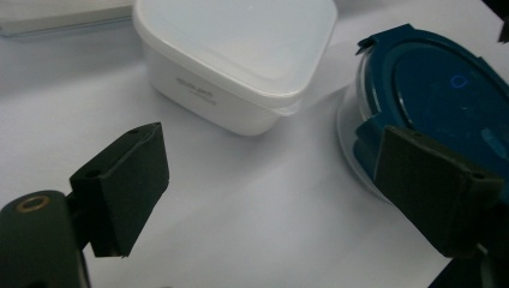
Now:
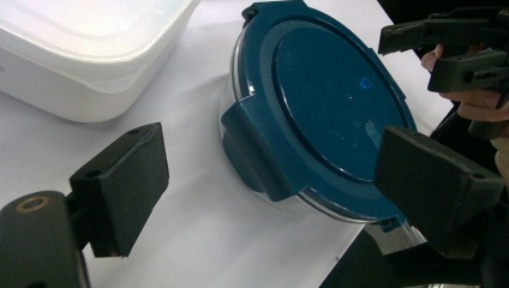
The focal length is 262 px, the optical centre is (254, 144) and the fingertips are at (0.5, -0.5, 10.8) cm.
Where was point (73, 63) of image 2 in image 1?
[266, 97]
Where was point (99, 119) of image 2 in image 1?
[256, 133]
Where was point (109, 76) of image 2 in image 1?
[285, 104]
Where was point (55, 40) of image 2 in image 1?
[256, 84]
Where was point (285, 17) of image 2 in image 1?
[397, 42]
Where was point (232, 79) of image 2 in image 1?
[359, 99]
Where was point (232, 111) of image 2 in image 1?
[366, 125]
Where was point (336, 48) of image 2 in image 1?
[446, 63]
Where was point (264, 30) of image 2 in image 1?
[382, 56]
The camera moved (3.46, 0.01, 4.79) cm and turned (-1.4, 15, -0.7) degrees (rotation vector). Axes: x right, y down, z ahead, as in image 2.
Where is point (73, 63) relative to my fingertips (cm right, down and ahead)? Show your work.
Match in image 1: (266, 97)
Lens distortion: small
Corrected for the turn = (266, 97) rotated by (1.4, -15, 0.7) degrees = (197, 89)
Disparity in x = 197 − 73 = 124 px
Pixels from centre = 197 − 254 = -57 px
Depth = (focal length × move right − pixels from centre × move ahead) ÷ disparity = (262 × 3.46 − (-57) × 4.79) ÷ 124 = (906.52 − (-273.03)) ÷ 124 = 1179.55 ÷ 124 = 9.5 cm
Right of the camera = (x − centre x) × depth ÷ focal length = (73 − 254) × 9.5 ÷ 262 = -6.6 cm
Down from the camera = (y − centre y) × depth ÷ focal length = (63 − 144) × 9.5 ÷ 262 = -2.9 cm
Offset = (right, down, depth) − fingertips = (-6.6, -2.9, 9.5) − (0.5, -0.5, 10.8) = (-7.1, -2.4, -1.3) cm
Between the fingers? no
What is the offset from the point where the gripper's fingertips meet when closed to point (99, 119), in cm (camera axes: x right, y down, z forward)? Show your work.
Match in image 1: (256, 133)
Lens distortion: small
Corrected for the turn = (256, 133) rotated by (1.4, -15, 0.7) degrees = (186, 126)
Disparity in x = 186 − 99 = 87 px
Pixels from centre = 186 − 254 = -68 px
Depth = (focal length × move right − pixels from centre × move ahead) ÷ disparity = (262 × 3.46 − (-68) × 4.79) ÷ 87 = (906.52 − (-325.72)) ÷ 87 = 1232.24 ÷ 87 = 14.2 cm
Right of the camera ≈ -8.6 cm
Down from the camera ≈ -1.4 cm
Offset = (right, down, depth) − fingertips = (-8.6, -1.4, 14.2) − (0.5, -0.5, 10.8) = (-9.1, -0.9, 3.4) cm
Between the fingers? no
